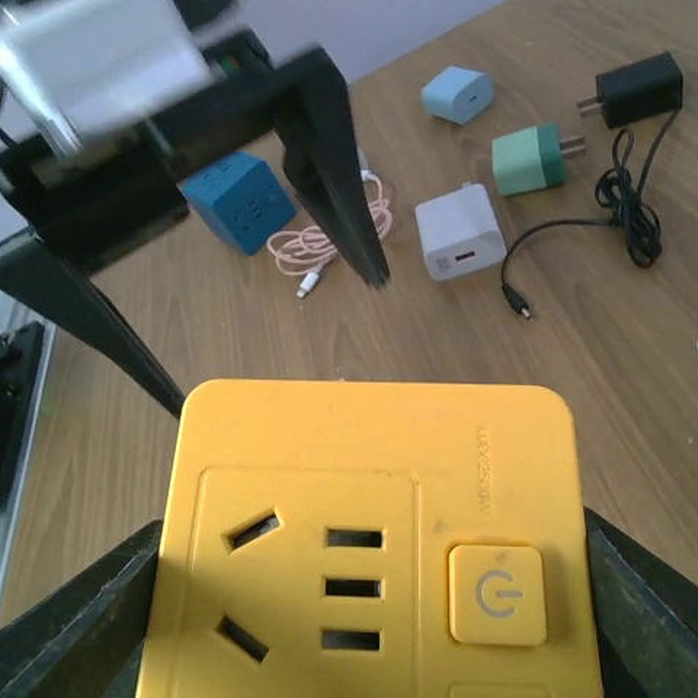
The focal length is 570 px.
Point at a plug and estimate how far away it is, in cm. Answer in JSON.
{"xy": [639, 90], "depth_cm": 37.9}
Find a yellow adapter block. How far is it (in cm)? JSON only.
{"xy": [372, 541], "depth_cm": 7.8}
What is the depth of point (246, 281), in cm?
46.4
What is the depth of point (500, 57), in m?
0.517
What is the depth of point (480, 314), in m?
0.349
